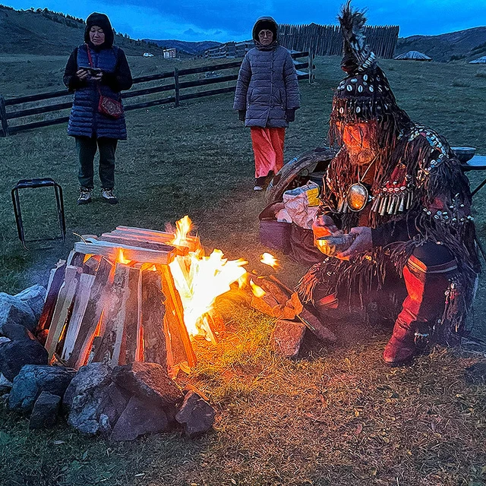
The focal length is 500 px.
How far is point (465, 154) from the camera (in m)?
3.939
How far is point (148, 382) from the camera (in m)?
2.678
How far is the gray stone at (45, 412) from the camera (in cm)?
263.5
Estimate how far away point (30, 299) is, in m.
3.723
